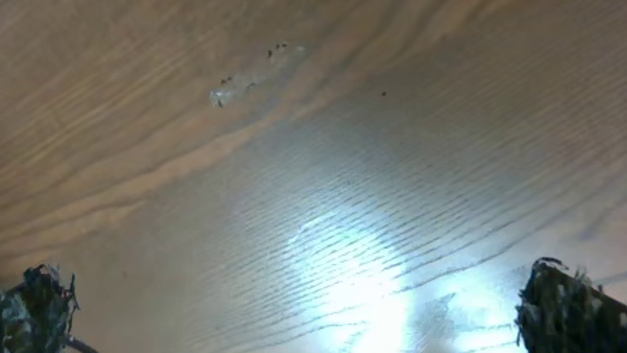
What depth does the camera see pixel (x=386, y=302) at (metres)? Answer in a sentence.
From the lens, pixel (x=386, y=302) is about 0.387 m away.
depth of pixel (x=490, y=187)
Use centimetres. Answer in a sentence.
From the lens, pixel (x=490, y=187) is about 34.5 cm away.
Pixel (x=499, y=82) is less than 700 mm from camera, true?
Yes
